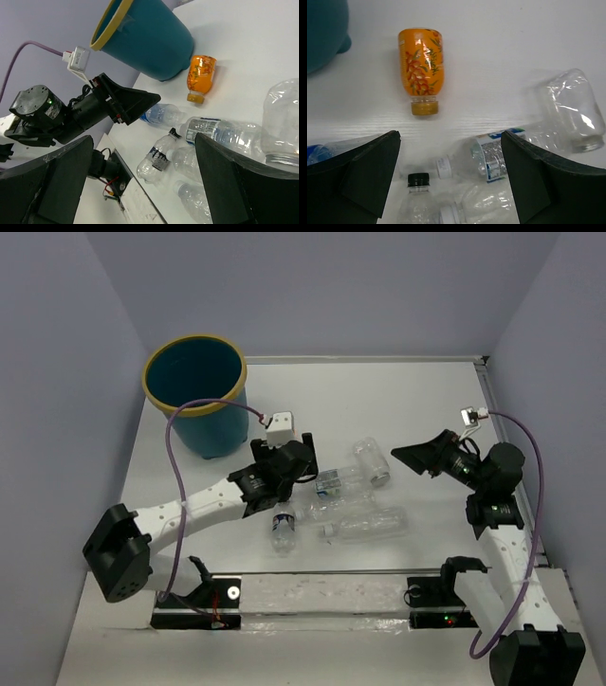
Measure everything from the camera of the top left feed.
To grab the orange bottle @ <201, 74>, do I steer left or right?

right

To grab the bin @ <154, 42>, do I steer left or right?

right

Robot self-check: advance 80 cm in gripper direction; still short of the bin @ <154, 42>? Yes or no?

no

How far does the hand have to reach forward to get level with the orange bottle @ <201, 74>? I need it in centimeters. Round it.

about 28 cm

